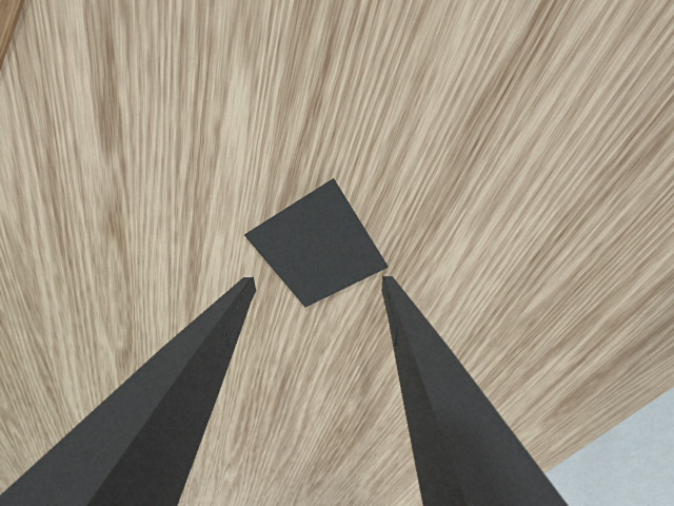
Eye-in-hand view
### How far away from the viewer does the tile near 317,245 sit?
[A] 0.068 m [B] 0.112 m [C] 0.303 m [D] 0.184 m
D

### camera to the spot at 51,375 distance pls
[A] 0.067 m [B] 0.271 m [C] 0.134 m [D] 0.033 m
B

### Am I right that the spot at 582,295 is closer to the camera than the spot at 587,430, or not?
[A] Yes [B] No
A

### If I'm looking through this camera, how far away is the spot at 312,439?
[A] 1.080 m [B] 0.304 m [C] 0.573 m
B

### The spot at 593,249 and the spot at 523,348: how much farther off is the second one?
[A] 0.067 m [B] 0.045 m
B

### In this image, is the spot at 324,361 over 0.2 m away from the camera?
[A] Yes [B] No
A

